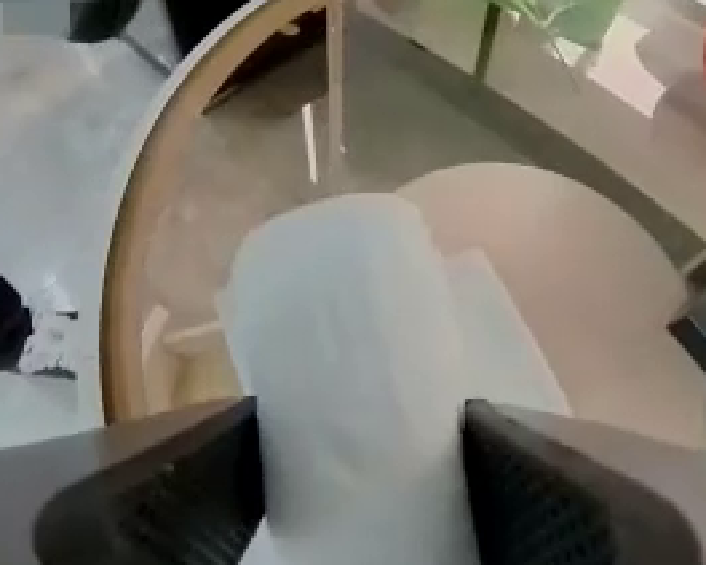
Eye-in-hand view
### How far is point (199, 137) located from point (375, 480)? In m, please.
0.182 m

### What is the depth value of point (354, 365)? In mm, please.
97 mm

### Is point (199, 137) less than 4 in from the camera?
no

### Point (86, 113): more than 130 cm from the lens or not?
no

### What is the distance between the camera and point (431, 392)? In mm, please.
95 mm

